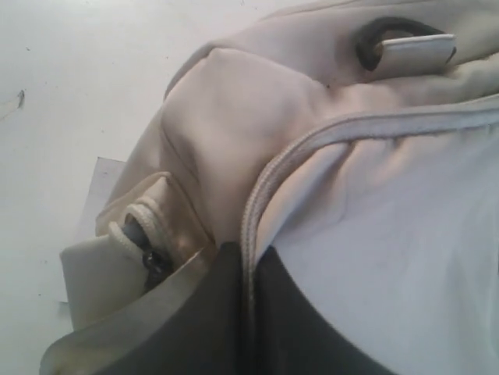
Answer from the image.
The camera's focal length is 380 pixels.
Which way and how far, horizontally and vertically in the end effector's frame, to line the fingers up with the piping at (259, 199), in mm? right by 4 mm, up by 22 mm
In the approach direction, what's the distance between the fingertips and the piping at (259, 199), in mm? 6 mm
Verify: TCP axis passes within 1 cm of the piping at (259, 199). no
